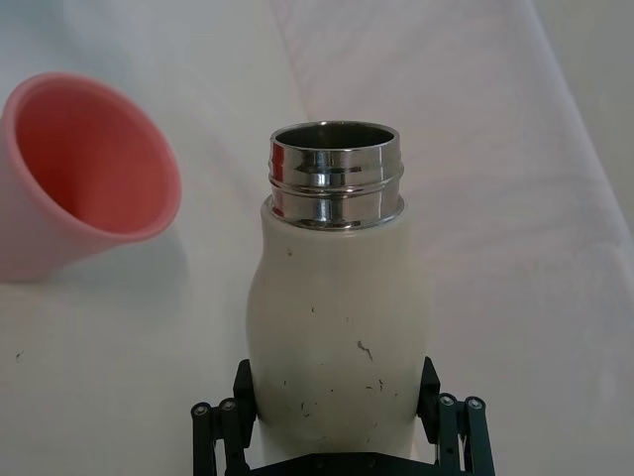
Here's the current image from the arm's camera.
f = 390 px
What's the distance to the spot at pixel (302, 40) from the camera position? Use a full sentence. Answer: From the lens, the spot at pixel (302, 40) is about 0.551 m away.
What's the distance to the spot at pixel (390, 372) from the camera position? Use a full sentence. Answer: From the lens, the spot at pixel (390, 372) is about 0.130 m away.
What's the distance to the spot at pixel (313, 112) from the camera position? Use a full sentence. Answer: From the lens, the spot at pixel (313, 112) is about 0.551 m away.
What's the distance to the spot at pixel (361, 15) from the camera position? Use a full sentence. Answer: From the lens, the spot at pixel (361, 15) is about 0.504 m away.
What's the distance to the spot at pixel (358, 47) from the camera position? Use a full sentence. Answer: From the lens, the spot at pixel (358, 47) is about 0.509 m away.
